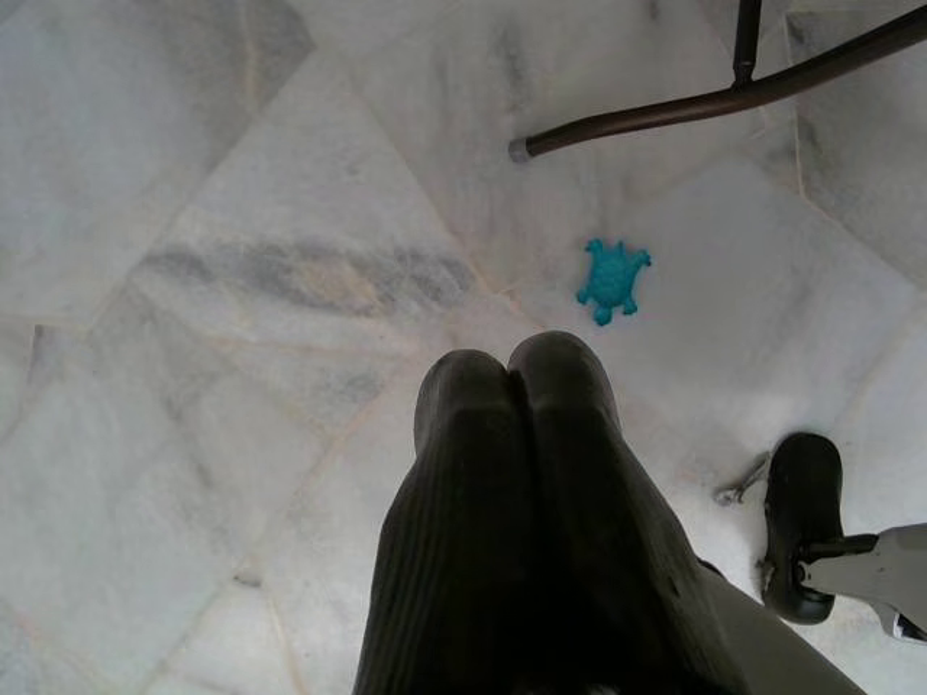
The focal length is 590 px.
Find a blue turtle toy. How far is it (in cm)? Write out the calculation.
Position in the image: (616, 268)
Endpoints: (605, 323), (620, 242)
Span in pixels = sqrt((620 - 605)^2 + (323 - 242)^2) = 82 px
Real span: about 8.9 cm
Distance = focal length * real span / span in pixels = 590 * 8.9 / 82 = 64.0 cm
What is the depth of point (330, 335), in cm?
67.1
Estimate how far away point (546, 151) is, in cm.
63.1
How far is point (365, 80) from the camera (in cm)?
68.2
